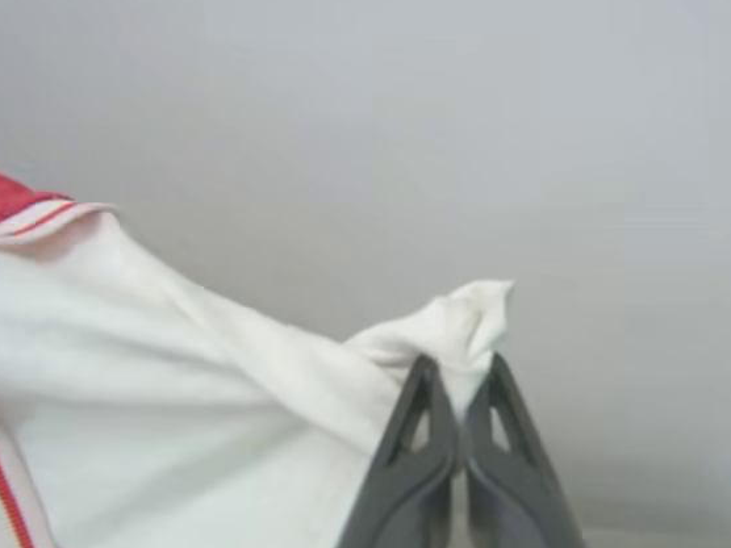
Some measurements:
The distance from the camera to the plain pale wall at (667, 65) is 0.359 meters.
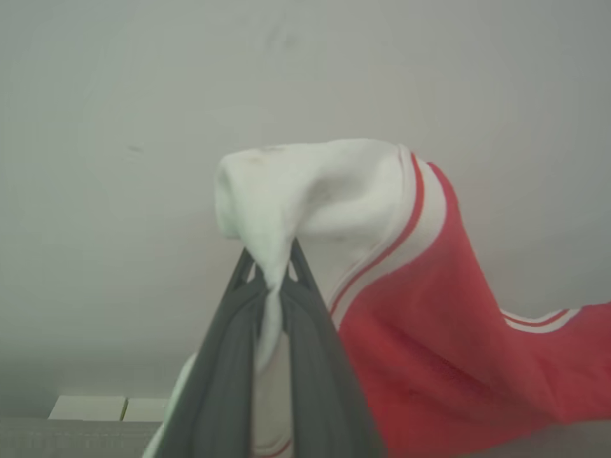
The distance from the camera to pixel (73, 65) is 0.220 meters.
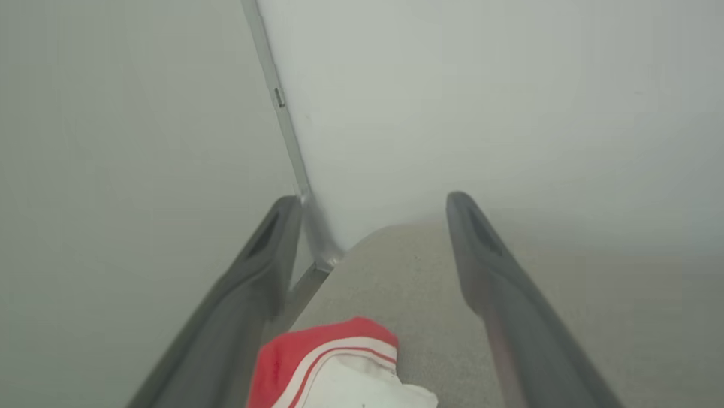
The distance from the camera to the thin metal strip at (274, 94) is 0.669 meters.
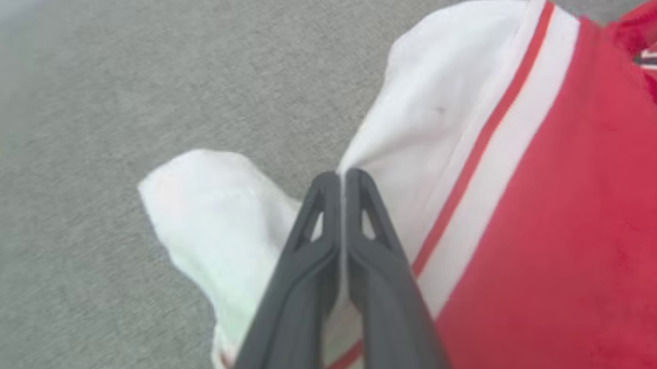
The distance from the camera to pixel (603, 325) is 0.112 meters.
